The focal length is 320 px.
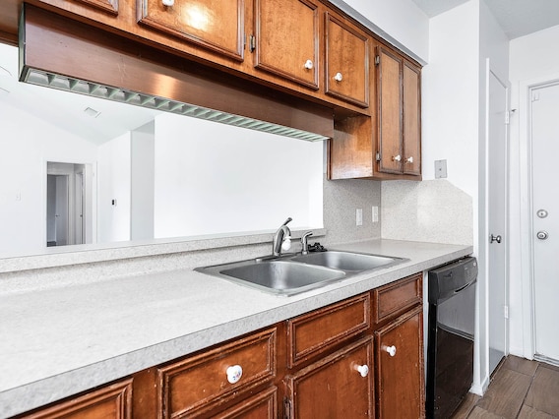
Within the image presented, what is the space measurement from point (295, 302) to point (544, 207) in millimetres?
2410

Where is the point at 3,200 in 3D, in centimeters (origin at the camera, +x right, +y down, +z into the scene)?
(-458, -15, 550)

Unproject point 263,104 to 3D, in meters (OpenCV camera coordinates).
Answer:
(-0.07, -0.47, 1.45)

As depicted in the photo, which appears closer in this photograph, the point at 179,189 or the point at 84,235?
the point at 179,189

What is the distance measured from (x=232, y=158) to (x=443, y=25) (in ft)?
6.61

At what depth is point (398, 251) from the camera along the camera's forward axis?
1.77 m

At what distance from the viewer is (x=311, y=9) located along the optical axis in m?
1.41

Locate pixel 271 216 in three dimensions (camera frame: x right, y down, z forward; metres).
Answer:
(-0.07, 0.06, 2.63)

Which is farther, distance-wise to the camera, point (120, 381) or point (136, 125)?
point (136, 125)

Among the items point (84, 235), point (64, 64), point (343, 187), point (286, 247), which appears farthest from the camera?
point (84, 235)

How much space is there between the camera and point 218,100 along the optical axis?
1.29m

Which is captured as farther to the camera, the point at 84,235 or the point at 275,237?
the point at 84,235

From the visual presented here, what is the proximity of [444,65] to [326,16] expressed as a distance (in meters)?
1.06

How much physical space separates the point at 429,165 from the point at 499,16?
113cm

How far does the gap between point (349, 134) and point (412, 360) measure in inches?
47.9

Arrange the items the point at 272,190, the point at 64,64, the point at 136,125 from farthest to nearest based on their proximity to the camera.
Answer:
the point at 136,125 → the point at 272,190 → the point at 64,64

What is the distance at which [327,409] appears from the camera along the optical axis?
3.29 ft

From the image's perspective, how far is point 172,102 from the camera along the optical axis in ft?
3.97

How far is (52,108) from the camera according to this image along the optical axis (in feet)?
16.2

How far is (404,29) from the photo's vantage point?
1903 mm

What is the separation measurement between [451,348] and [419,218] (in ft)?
2.92

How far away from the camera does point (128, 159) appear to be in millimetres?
5603

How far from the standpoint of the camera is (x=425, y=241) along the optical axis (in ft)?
7.11
